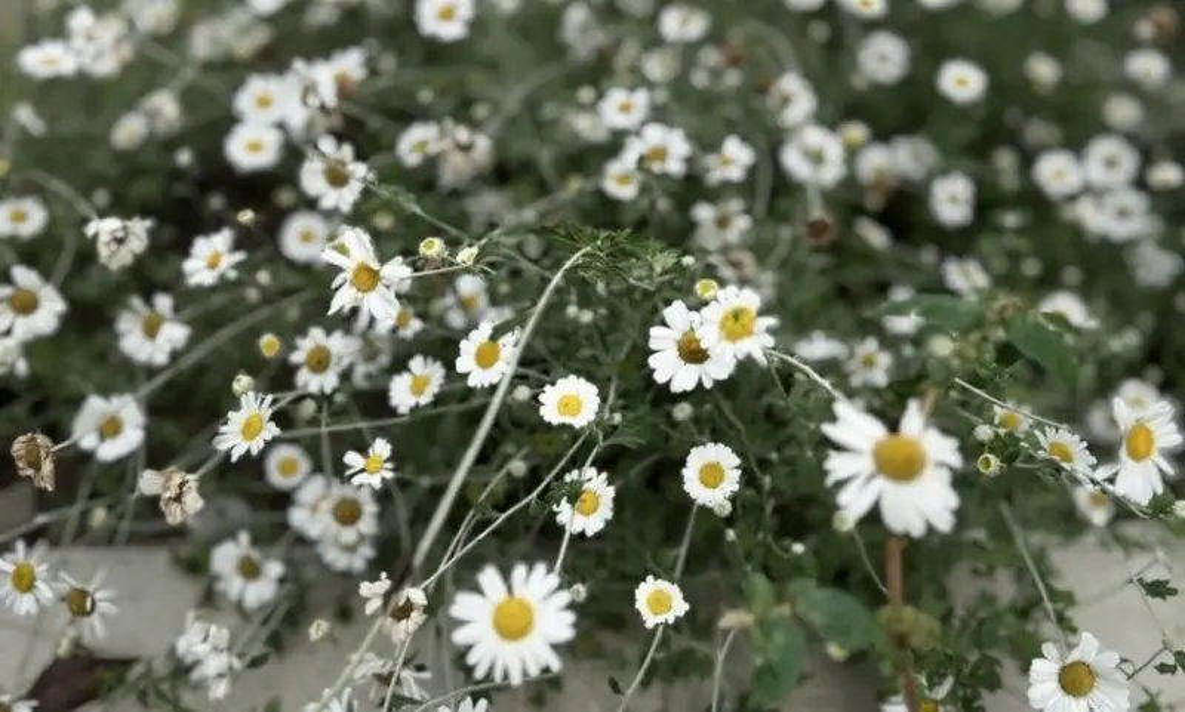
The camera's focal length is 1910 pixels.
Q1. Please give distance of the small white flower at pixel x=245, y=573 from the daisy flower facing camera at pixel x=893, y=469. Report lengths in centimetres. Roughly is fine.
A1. 18 cm

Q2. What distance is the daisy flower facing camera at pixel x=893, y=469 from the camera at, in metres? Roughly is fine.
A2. 0.35 m

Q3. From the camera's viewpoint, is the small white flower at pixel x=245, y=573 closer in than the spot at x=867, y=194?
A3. yes

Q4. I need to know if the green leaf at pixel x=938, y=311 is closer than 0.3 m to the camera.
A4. no

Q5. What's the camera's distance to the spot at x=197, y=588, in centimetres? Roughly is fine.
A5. 48 cm

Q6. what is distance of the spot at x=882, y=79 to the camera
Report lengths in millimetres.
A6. 559 mm

